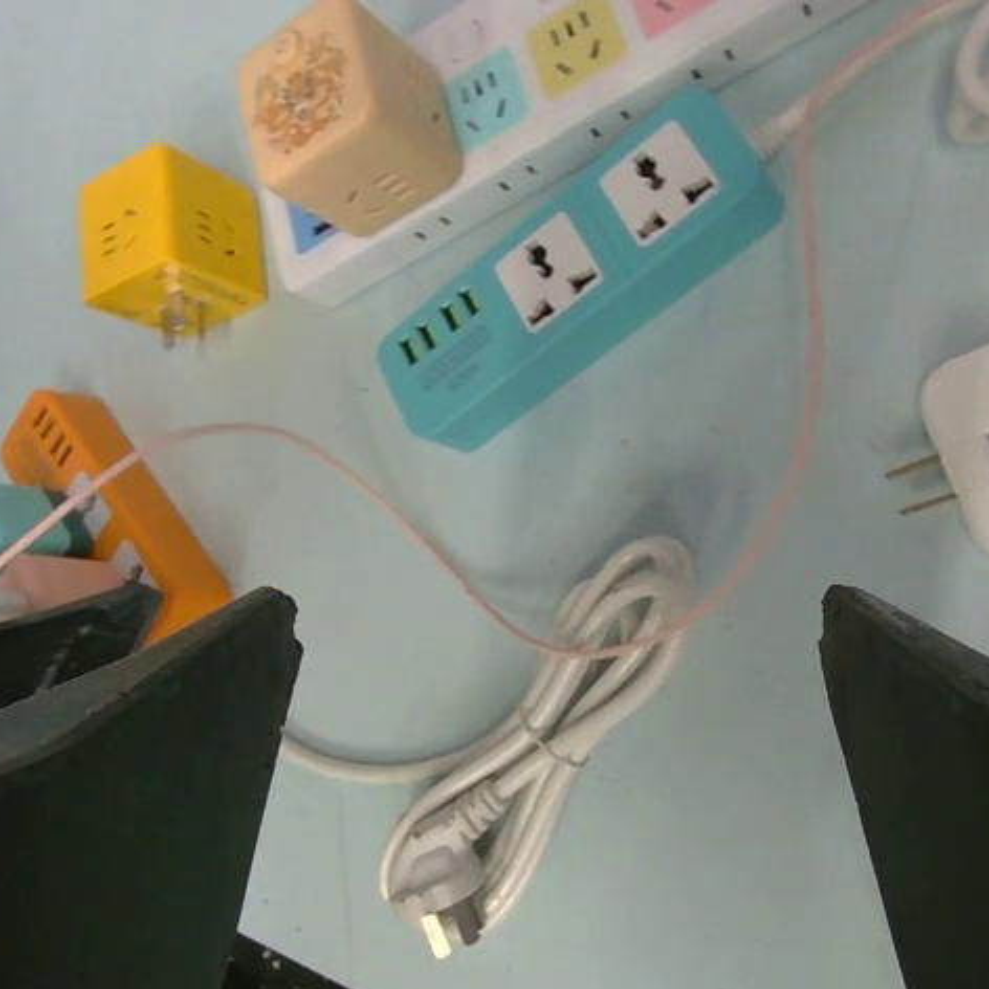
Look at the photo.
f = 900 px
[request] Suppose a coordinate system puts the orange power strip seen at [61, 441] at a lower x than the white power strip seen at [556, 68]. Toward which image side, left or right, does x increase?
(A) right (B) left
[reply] A
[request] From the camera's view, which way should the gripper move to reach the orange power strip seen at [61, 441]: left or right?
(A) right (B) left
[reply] B
